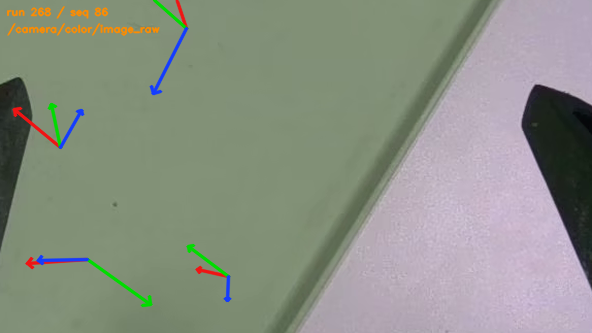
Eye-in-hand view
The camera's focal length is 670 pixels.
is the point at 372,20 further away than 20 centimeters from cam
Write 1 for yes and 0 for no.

1

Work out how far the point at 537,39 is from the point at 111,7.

19.2 centimeters

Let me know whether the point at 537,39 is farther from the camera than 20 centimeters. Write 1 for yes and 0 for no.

1

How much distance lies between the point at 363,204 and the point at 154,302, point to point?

9.3 centimeters

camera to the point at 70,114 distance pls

27.3 centimeters

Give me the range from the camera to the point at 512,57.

30.6 centimeters

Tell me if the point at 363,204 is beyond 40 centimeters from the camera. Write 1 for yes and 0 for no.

0

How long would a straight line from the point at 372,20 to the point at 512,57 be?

6.4 centimeters

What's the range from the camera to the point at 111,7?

28.7 centimeters

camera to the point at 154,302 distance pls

25.9 centimeters

